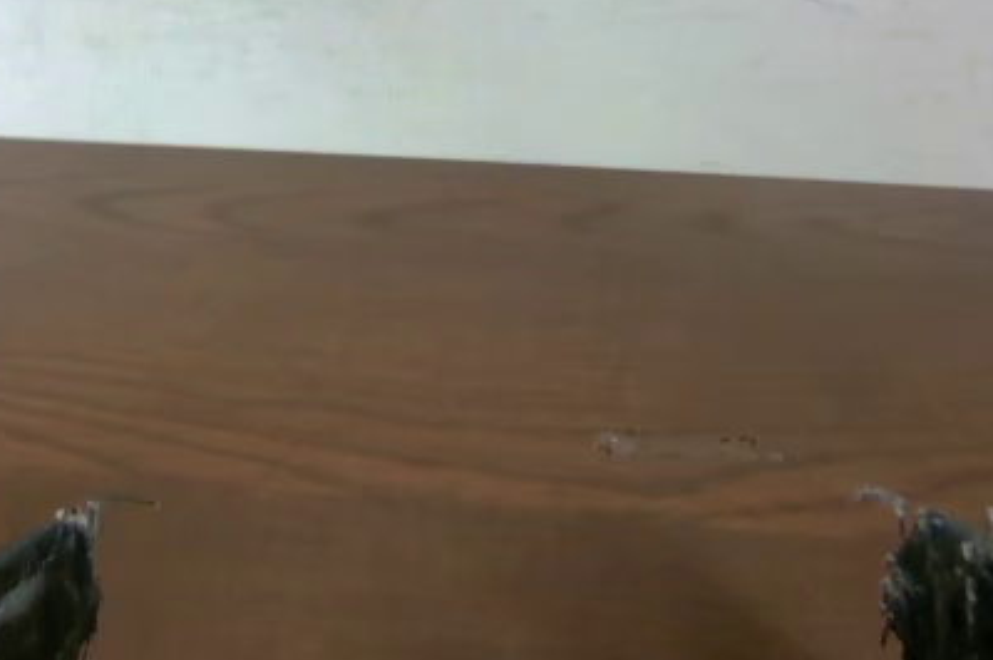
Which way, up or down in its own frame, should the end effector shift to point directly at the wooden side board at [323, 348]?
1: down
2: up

1

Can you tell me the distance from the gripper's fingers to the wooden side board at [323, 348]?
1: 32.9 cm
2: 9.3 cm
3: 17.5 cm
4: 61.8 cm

1

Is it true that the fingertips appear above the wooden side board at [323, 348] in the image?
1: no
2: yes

1

